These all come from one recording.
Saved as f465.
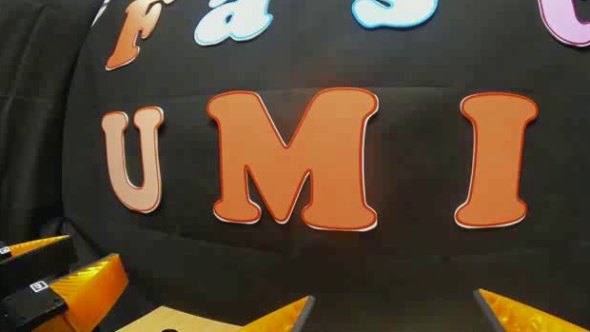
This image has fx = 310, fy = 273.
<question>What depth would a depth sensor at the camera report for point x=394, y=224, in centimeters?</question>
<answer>57.9 cm</answer>
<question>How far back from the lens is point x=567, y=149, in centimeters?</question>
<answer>46.4 cm</answer>
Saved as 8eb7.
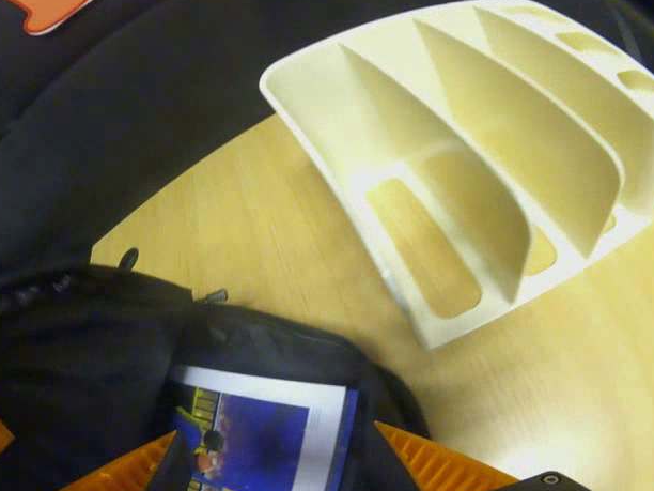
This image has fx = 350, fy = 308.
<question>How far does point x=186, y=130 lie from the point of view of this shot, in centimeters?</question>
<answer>50.5 cm</answer>
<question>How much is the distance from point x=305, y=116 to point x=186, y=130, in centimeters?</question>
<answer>31.6 cm</answer>
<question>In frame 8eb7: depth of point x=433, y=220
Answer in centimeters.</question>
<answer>31.9 cm</answer>
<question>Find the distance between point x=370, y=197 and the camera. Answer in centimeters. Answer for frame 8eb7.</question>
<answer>36.1 cm</answer>
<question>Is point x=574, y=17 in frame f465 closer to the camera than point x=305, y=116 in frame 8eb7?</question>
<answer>no</answer>
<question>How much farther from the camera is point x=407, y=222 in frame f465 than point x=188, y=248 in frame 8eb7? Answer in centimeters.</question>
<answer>10.9 cm</answer>
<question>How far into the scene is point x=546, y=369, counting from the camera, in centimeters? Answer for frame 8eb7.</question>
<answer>21.1 cm</answer>
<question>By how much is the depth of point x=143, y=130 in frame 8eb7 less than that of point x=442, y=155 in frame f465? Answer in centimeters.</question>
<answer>7.0 cm</answer>
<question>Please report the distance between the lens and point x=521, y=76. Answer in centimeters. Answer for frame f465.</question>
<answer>48.5 cm</answer>
